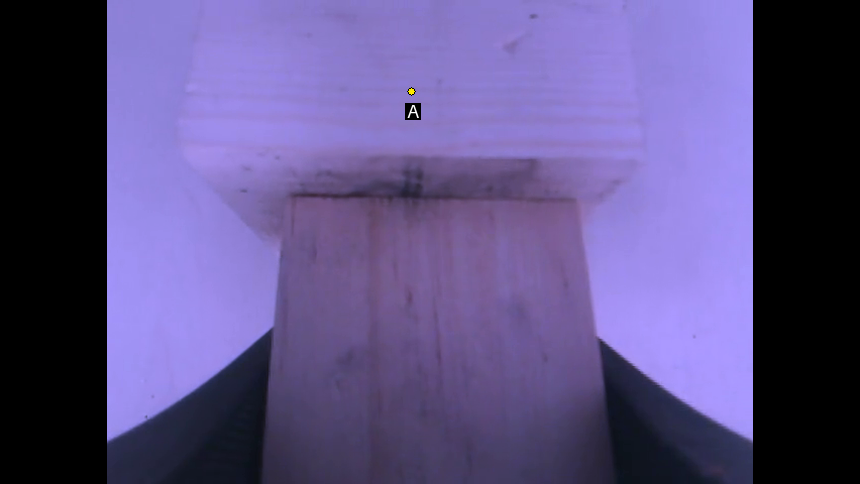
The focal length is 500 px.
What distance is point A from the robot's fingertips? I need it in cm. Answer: 6.5
